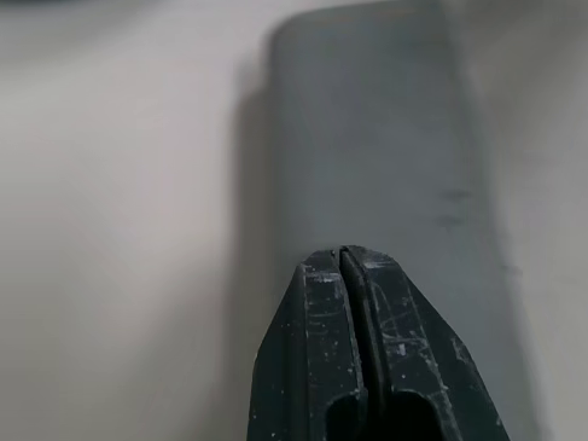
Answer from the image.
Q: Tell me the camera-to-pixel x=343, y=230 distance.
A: 0.105 m.
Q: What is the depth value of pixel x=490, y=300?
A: 0.095 m.
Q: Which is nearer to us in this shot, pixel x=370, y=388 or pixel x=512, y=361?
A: Pixel x=370, y=388.
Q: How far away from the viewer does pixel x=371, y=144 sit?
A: 0.110 m.
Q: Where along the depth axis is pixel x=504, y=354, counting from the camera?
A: 0.091 m.
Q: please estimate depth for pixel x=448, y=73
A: 0.115 m.
